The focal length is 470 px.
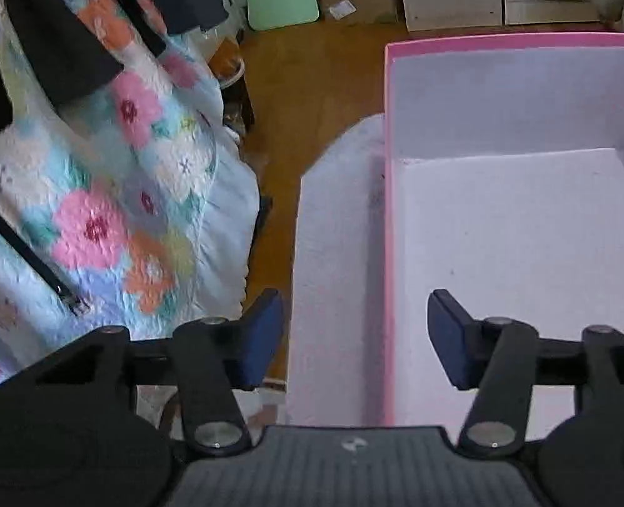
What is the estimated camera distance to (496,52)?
0.279 m

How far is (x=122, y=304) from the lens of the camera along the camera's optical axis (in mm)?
803

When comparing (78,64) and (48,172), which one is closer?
(48,172)

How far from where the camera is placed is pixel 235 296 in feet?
3.762

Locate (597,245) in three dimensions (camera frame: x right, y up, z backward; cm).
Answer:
(19.6, 0.0, -27.9)

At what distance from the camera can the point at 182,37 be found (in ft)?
3.251

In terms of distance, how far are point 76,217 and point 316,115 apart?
1169mm

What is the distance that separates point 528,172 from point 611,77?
101 mm

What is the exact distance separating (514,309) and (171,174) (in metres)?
0.891

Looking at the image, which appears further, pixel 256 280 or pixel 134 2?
pixel 256 280

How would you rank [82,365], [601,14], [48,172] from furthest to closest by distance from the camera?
1. [601,14]
2. [48,172]
3. [82,365]

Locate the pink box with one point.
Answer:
(394, 242)

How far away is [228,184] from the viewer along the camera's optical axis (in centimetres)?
114.6

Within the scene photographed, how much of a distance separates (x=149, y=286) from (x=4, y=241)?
0.304m

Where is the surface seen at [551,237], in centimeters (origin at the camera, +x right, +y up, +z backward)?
(16.5, 0.8, -29.4)

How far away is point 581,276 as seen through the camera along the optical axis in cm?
27.1

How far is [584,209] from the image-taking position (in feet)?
0.983

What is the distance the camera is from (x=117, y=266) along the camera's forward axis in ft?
2.520
